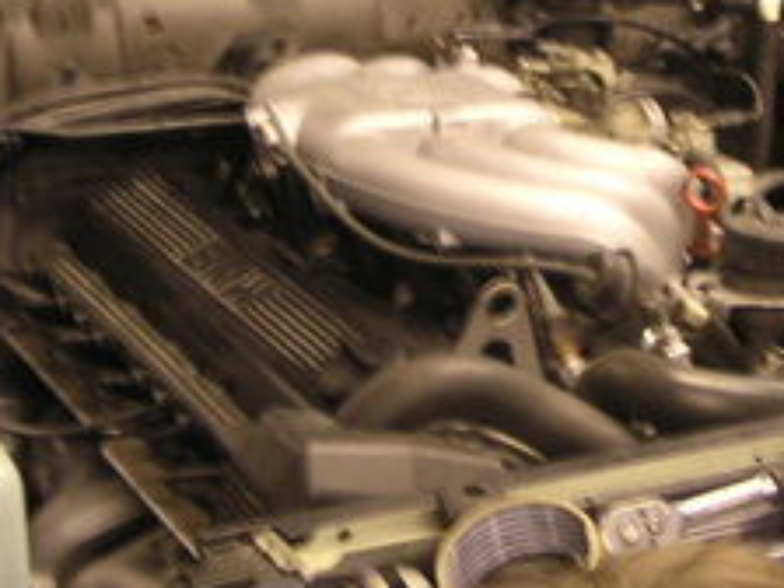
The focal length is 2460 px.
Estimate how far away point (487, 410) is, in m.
1.595
